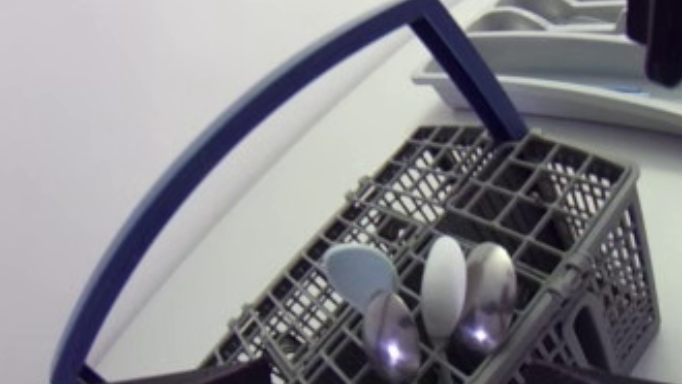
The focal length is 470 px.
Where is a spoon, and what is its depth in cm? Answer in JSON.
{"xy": [443, 271], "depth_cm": 15.2}
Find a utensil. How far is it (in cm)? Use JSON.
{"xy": [492, 281], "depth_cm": 14.9}
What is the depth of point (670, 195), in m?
0.289
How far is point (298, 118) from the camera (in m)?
0.740
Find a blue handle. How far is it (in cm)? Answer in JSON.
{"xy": [420, 13], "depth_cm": 16.7}
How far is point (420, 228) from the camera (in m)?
0.211
